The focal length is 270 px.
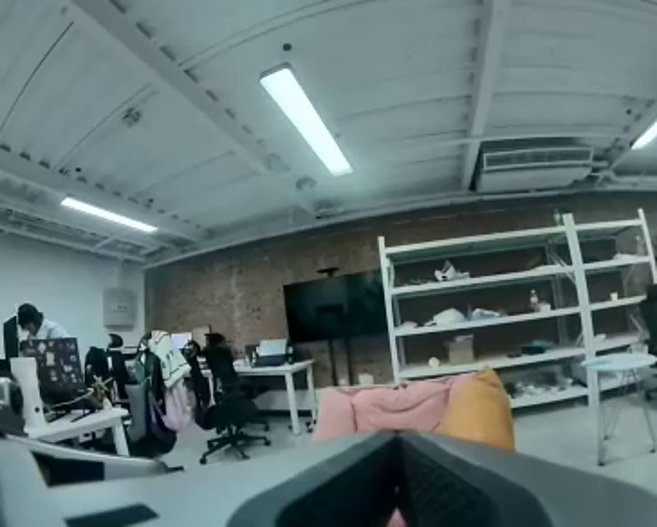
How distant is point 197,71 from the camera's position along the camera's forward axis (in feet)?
5.784

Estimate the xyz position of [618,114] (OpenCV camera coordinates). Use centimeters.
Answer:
(275.6, -167.0, 162.7)

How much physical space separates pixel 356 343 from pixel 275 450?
4.976ft

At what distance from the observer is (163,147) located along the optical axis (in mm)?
2483

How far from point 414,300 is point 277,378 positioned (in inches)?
82.00

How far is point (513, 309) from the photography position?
2642mm

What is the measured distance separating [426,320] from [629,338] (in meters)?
2.346

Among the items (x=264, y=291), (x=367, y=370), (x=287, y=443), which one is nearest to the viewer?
(x=287, y=443)

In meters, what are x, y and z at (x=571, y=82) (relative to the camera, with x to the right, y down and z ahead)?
(1.892, -1.639, 1.517)

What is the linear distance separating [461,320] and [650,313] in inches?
78.04

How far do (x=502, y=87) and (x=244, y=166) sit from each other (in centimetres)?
259.3

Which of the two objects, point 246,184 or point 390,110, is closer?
point 390,110

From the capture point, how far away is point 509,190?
2849mm

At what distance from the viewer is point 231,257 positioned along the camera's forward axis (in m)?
4.258

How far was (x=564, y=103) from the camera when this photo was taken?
1.756m

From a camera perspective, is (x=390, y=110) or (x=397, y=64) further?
(x=390, y=110)

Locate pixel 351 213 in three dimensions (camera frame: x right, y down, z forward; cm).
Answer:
(28.0, -64.8, 357.0)

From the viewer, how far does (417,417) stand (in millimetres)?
860

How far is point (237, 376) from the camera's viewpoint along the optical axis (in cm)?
297.1

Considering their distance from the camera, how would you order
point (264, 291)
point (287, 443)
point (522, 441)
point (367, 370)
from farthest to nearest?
1. point (264, 291)
2. point (367, 370)
3. point (287, 443)
4. point (522, 441)

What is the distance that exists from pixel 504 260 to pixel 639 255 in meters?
1.594

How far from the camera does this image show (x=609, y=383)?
1617mm

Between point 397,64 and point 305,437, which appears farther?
point 305,437
